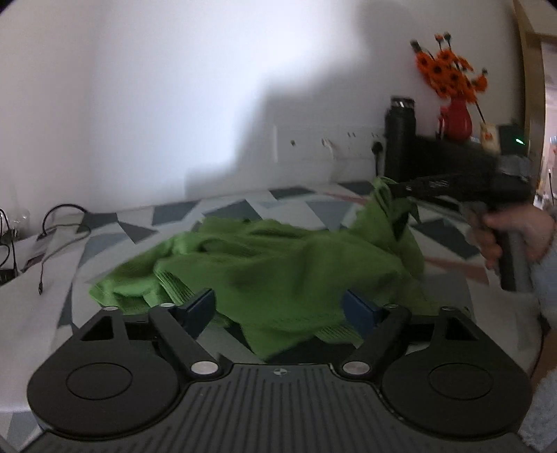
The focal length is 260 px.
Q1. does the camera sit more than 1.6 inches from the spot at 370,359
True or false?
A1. True

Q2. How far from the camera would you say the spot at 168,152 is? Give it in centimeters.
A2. 51.6 centimeters

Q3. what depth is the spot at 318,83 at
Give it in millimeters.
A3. 562 millimeters

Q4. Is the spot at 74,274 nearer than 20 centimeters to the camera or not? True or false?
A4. False

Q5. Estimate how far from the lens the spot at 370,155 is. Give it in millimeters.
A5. 688 millimeters

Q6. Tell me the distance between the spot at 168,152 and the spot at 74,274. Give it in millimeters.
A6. 329 millimeters

